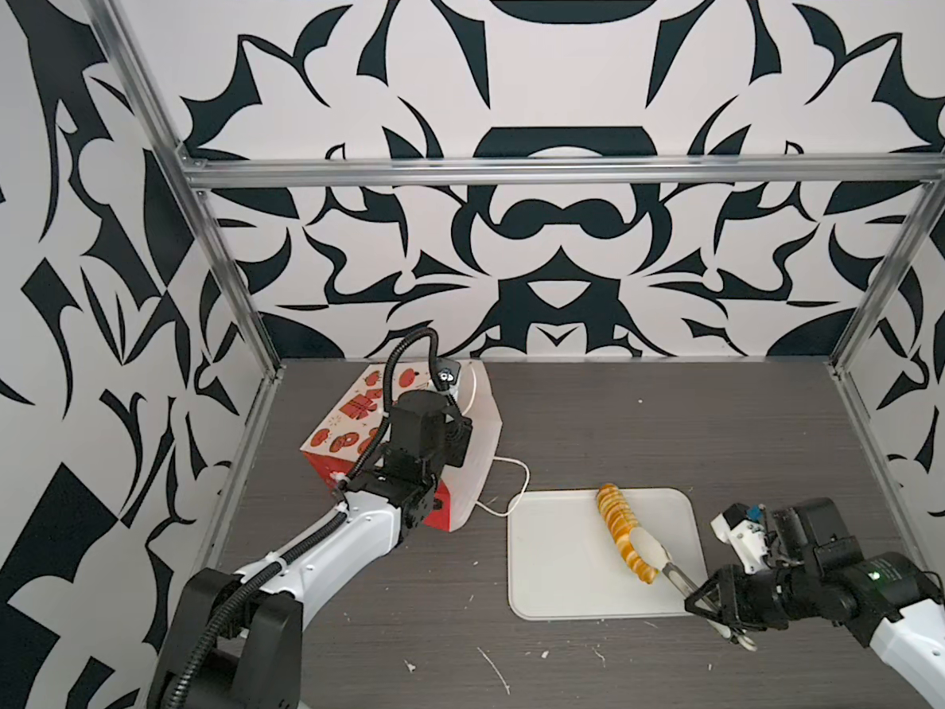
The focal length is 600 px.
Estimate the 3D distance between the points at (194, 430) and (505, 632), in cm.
61.7
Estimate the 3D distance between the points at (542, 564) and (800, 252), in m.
0.725
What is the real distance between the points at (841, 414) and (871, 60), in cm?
61.3
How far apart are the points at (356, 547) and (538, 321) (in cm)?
72.2
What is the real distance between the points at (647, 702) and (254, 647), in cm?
56.6
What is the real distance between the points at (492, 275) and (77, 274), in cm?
62.5
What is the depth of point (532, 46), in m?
0.830
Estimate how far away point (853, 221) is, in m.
1.036
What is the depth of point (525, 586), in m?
0.924
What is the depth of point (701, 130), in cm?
92.2
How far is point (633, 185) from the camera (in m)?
1.000
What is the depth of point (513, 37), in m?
0.824
